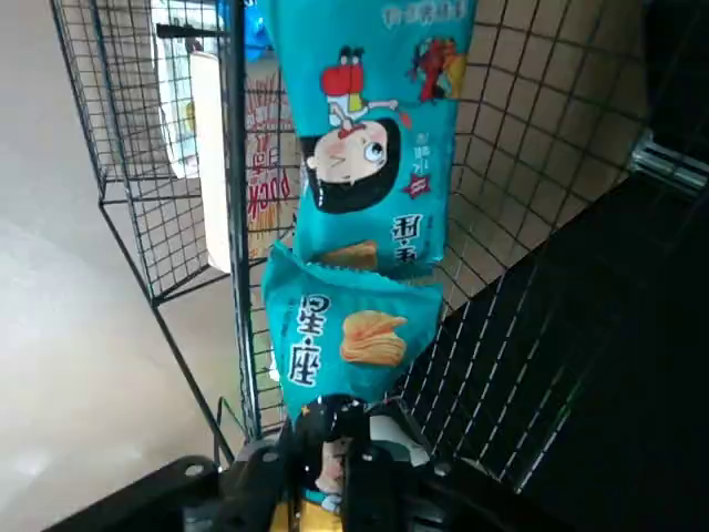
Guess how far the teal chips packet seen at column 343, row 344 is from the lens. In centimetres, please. around 13.2 centimetres
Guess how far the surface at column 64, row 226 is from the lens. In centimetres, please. around 46.7 centimetres
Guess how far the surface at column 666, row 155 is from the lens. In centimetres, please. around 73.0 centimetres
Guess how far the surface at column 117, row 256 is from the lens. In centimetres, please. around 50.9 centimetres
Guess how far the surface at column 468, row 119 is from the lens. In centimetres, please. around 58.2 centimetres
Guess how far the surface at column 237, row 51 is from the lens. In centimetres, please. around 12.5 centimetres
